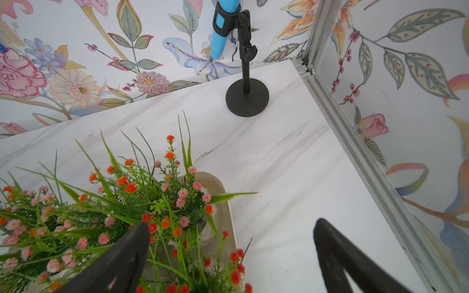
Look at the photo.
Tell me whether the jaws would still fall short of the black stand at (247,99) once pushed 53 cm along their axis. no
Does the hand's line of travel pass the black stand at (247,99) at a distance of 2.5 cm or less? no
